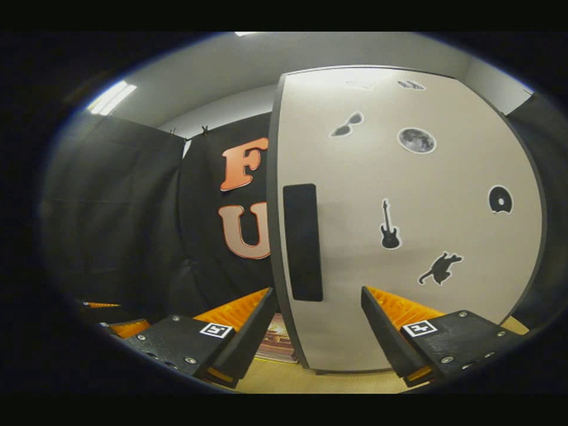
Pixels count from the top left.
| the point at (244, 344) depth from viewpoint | 7cm |
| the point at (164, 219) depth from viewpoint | 73cm |
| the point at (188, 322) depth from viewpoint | 8cm |
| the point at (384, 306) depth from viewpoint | 10cm |
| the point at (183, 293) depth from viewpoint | 69cm |
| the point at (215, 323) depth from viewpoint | 8cm |
